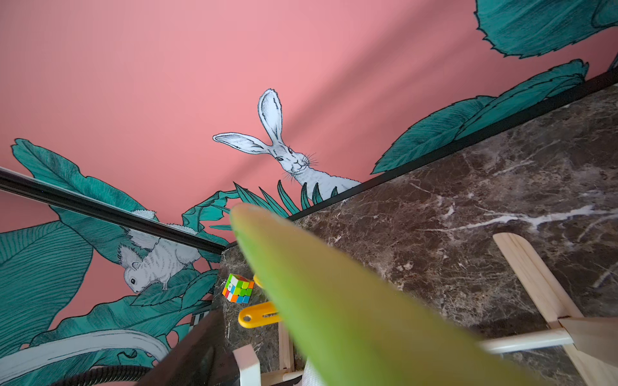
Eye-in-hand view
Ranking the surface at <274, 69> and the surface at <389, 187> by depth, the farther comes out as the surface at <389, 187>.
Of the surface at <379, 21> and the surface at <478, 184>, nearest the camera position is the surface at <379, 21>.
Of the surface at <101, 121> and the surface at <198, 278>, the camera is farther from the surface at <198, 278>.
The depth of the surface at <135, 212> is 25.9 inches.
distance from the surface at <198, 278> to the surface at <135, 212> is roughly 11.4 inches
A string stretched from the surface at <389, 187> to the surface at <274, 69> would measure 11.9 inches.
